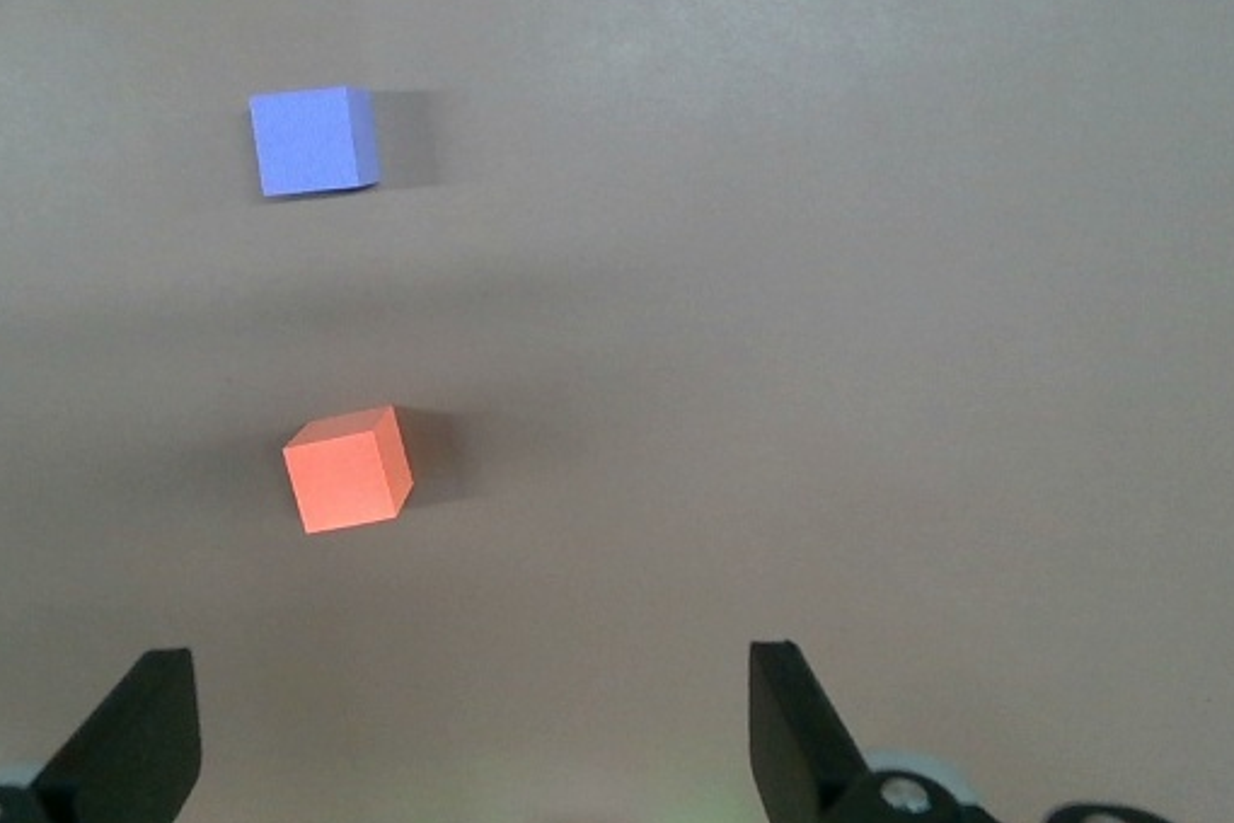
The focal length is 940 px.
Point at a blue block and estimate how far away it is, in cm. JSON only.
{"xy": [318, 144], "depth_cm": 55.9}
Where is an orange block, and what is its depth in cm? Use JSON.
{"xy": [349, 470], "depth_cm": 60.1}
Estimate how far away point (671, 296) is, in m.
0.628
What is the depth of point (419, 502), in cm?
66.9
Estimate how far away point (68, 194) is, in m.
0.638
